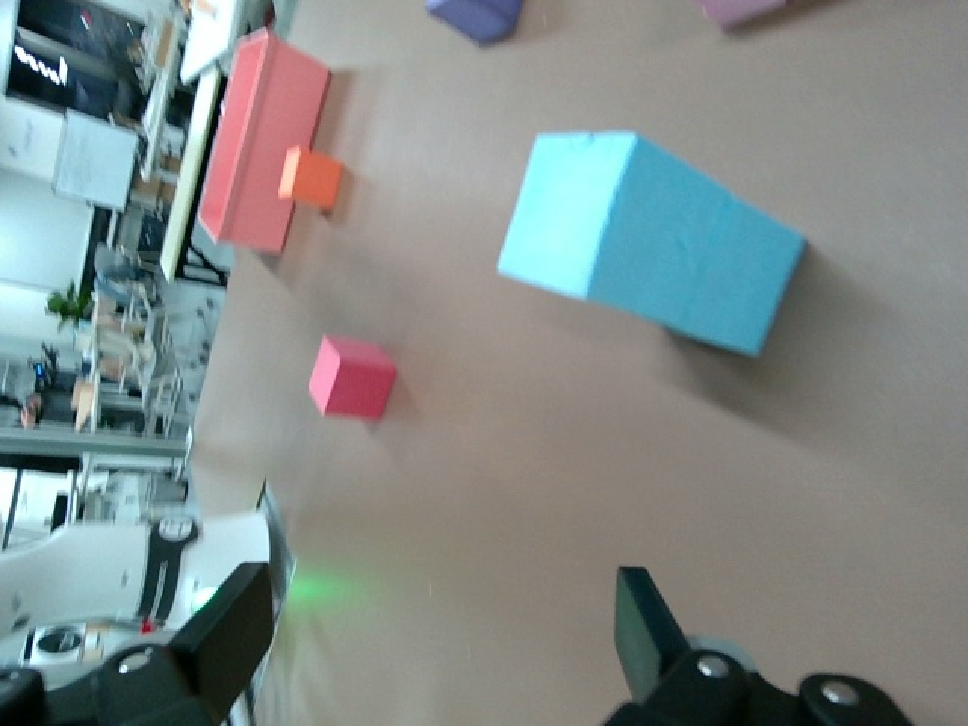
(1) From the wrist camera, does the resting block seen at x=620, y=226 show up left or right of the gripper?
Solution: Right.
(2) How far is the resting block seen at x=620, y=226 in front of your fingers, counting only the gripper's forward direction?
Solution: 0.059 m.
(3) How much should the hand move up or down, in its own frame, to line up with the resting block seen at x=620, y=226?
Solution: Up: 0.104 m.
